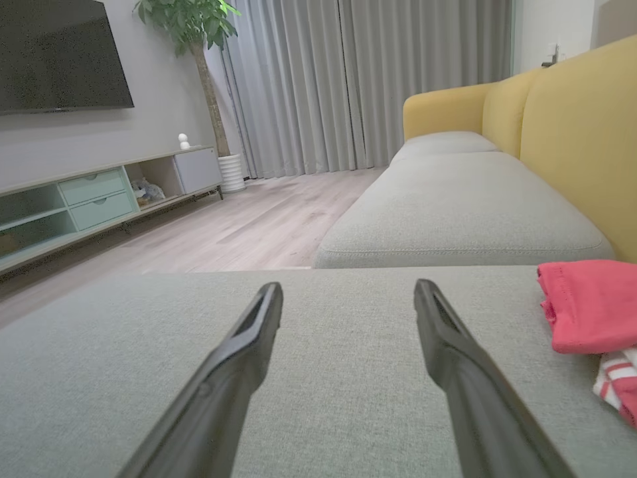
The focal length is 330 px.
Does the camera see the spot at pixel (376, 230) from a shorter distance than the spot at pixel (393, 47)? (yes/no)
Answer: Yes
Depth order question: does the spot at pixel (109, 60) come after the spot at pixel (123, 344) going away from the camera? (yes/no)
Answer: Yes
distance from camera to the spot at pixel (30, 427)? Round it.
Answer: Roughly 27 centimetres
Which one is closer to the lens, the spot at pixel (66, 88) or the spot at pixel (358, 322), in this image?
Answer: The spot at pixel (358, 322)
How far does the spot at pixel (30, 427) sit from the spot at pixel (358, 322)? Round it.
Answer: Roughly 29 centimetres
